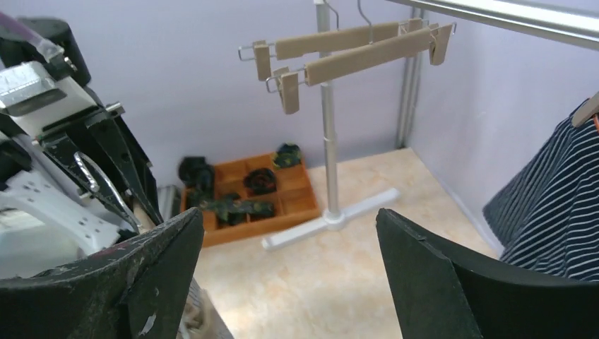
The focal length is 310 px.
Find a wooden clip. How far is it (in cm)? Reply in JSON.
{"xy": [261, 47], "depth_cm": 42.0}
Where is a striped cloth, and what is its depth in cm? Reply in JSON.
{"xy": [542, 212], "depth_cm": 30.2}
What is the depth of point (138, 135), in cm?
80.5
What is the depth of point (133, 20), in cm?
63.5
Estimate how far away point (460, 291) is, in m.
0.08
